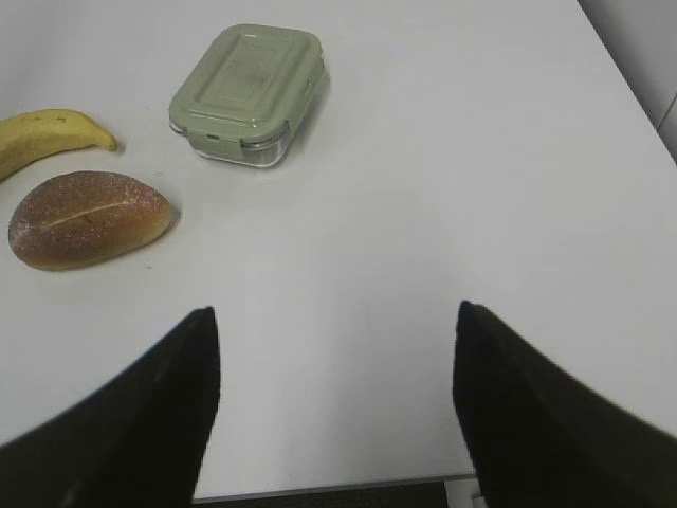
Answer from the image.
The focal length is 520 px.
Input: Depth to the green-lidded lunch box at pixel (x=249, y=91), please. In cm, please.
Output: 42.5 cm
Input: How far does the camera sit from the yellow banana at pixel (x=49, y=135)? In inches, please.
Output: 17.8 in
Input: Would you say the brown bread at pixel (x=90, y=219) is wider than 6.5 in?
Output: no
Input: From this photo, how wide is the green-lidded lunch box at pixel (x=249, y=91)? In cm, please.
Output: 10.8 cm
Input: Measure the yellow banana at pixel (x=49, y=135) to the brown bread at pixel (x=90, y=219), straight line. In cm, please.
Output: 13.3 cm
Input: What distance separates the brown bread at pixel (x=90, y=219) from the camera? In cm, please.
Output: 37.0 cm
